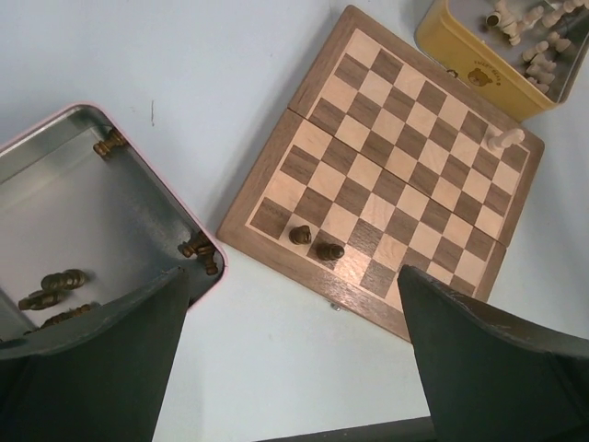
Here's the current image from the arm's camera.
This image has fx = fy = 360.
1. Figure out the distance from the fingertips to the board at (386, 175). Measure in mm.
247mm
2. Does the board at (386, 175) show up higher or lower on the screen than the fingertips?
higher
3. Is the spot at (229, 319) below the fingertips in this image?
yes
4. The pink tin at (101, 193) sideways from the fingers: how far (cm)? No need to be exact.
17cm left
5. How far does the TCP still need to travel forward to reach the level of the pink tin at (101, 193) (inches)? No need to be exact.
6in
